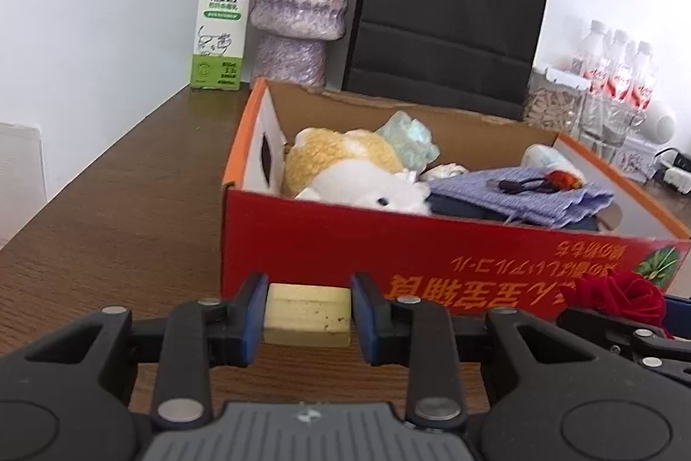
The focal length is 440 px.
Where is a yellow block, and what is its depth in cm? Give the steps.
Pixel: (302, 315)
Endpoints: (306, 346), (310, 285)
Span in the image = sqrt((310 - 306)^2 + (346 - 285)^2) = 61 px
Actual span ≈ 1.9 cm
Depth = focal length * actual span / span in the image = 440 * 1.9 / 61 = 13.7 cm
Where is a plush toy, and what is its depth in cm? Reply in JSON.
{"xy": [319, 148], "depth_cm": 30.3}
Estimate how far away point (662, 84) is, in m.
0.644
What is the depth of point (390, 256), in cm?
21.2
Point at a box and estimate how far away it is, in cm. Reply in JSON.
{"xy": [462, 264], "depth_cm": 21.6}
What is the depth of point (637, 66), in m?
0.609
